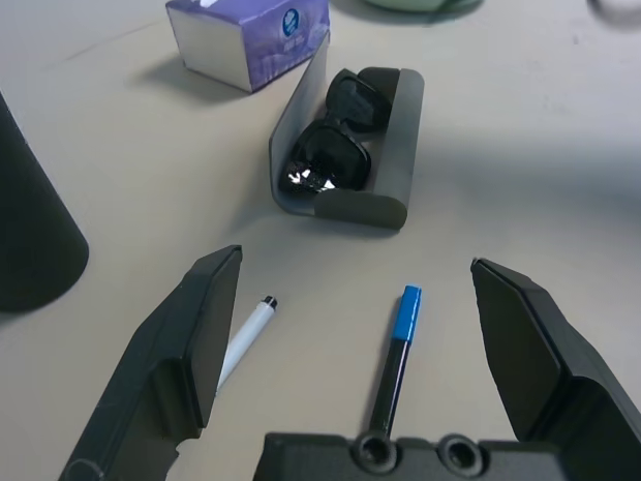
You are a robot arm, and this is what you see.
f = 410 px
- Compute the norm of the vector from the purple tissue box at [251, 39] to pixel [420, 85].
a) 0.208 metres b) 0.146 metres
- b
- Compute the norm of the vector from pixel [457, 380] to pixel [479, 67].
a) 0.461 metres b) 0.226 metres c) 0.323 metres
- c
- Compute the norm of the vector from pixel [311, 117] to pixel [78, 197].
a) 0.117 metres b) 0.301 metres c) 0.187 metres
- c
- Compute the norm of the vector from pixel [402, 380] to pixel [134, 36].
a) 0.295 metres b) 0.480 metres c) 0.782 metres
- b
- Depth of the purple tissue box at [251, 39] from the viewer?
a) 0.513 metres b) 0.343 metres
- b
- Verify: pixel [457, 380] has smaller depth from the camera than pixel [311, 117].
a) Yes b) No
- a
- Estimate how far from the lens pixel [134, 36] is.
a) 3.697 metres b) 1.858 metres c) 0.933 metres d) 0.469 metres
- d
